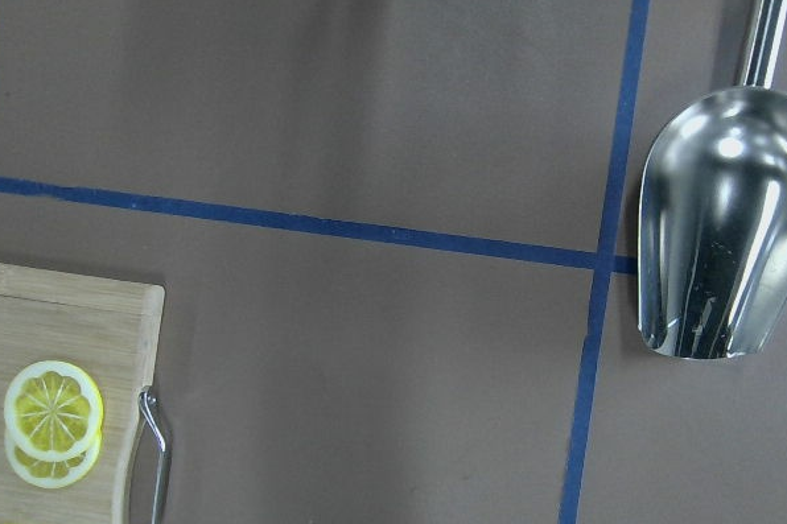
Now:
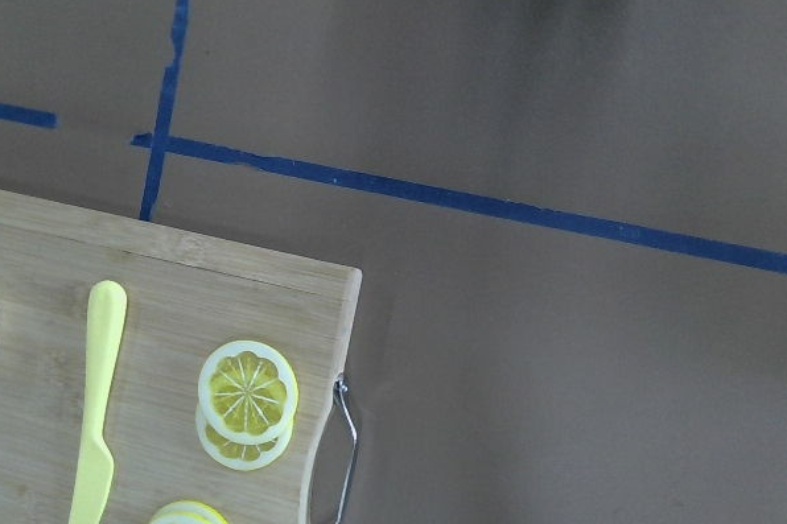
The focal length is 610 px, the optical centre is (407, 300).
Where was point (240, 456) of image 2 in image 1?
[50, 474]
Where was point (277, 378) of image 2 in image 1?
[81, 394]
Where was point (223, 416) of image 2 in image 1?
[30, 436]
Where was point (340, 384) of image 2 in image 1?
[144, 396]
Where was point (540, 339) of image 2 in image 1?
[331, 338]
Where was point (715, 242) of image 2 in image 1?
[473, 239]
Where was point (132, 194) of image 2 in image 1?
out of view
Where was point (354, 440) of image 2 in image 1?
[163, 448]
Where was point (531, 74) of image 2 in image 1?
[304, 101]
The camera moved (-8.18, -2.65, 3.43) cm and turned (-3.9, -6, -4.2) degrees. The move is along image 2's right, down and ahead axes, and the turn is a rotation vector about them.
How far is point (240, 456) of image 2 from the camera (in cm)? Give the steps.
Same point in image 1: (50, 474)
Lens distortion: small
Corrected for the turn = (50, 474) rotated by (3.9, 6, 4.2) degrees = (126, 400)
Disparity in x = 126 − 240 = -114 px
Pixels from centre = 126 − 407 = -281 px
Depth = (focal length × move right − pixels from centre × move ahead) ÷ disparity = (610 × (-8.18) − (-281) × 3.43) ÷ (-114) = (-4989.8 − (-963.83)) ÷ (-114) = -4025.97 ÷ (-114) = 35.3 cm
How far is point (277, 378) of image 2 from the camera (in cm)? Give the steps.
Same point in image 1: (81, 394)
Lens distortion: small
Corrected for the turn = (81, 394) rotated by (3.9, 6, 4.2) degrees = (157, 328)
Disparity in x = 157 − 277 = -120 px
Pixels from centre = 157 − 407 = -250 px
Depth = (focal length × move right − pixels from centre × move ahead) ÷ disparity = (610 × (-8.18) − (-250) × 3.43) ÷ (-120) = (-4989.8 − (-857.5)) ÷ (-120) = -4132.3 ÷ (-120) = 34.4 cm
